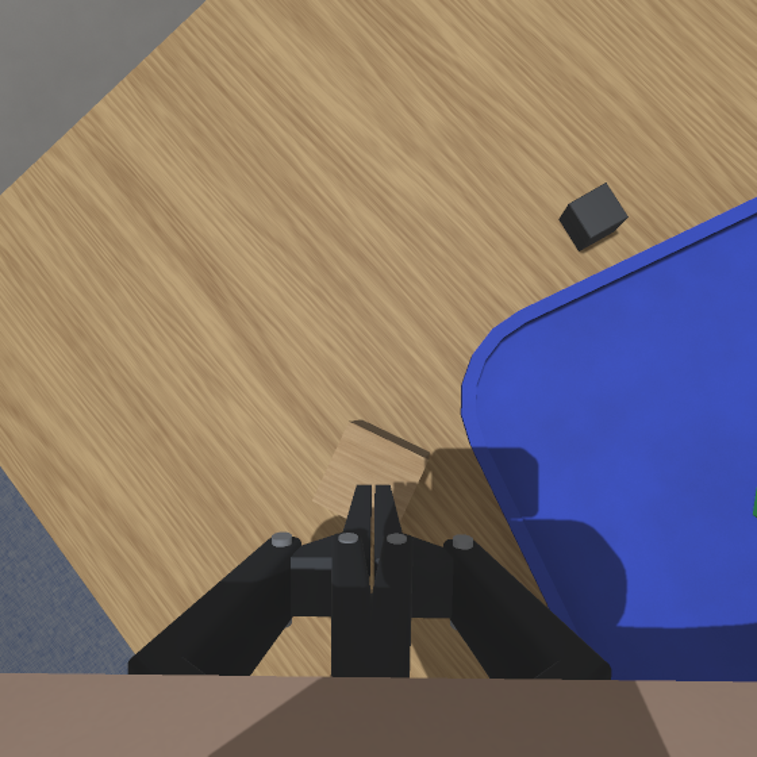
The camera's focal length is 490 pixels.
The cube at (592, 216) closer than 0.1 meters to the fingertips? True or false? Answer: false
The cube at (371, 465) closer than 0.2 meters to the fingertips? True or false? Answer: true
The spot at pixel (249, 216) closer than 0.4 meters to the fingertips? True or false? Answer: true
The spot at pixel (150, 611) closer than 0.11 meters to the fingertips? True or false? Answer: false
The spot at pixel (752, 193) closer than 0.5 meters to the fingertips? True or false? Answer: true
